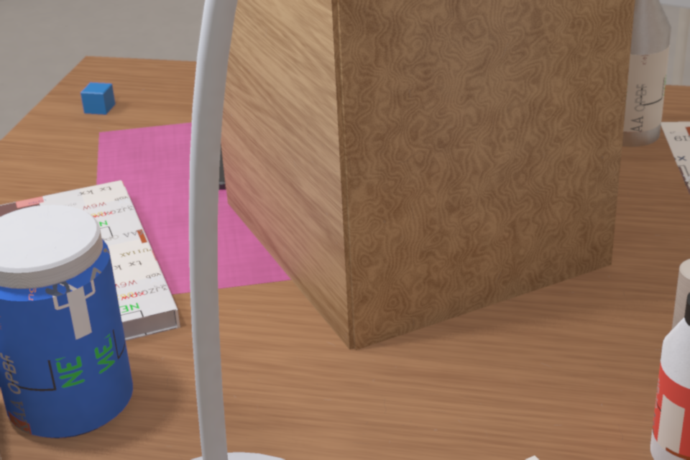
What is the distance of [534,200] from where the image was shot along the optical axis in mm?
836

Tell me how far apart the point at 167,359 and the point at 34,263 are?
0.16m

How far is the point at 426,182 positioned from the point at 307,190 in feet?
0.29

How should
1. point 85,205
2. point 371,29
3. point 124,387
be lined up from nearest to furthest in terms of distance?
point 371,29
point 124,387
point 85,205

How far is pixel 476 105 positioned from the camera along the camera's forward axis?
0.77 metres

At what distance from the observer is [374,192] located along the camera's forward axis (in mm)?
769

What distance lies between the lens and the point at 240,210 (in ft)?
3.22

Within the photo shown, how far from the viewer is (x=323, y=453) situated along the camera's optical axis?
0.74 m

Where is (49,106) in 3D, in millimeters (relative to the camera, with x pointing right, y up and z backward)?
(-300, 125, -1195)

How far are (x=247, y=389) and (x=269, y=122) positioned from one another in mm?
196

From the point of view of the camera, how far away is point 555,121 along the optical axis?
811mm

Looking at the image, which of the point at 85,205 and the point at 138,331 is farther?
the point at 85,205

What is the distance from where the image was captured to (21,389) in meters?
0.74

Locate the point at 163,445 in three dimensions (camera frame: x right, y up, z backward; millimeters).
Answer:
(-116, -137, -750)

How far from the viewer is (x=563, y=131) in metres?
0.82

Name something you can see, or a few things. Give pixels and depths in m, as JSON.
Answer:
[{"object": "jar", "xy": [60, 324], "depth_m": 0.710}]

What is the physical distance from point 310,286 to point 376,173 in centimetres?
13.9

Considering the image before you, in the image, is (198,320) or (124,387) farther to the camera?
(124,387)
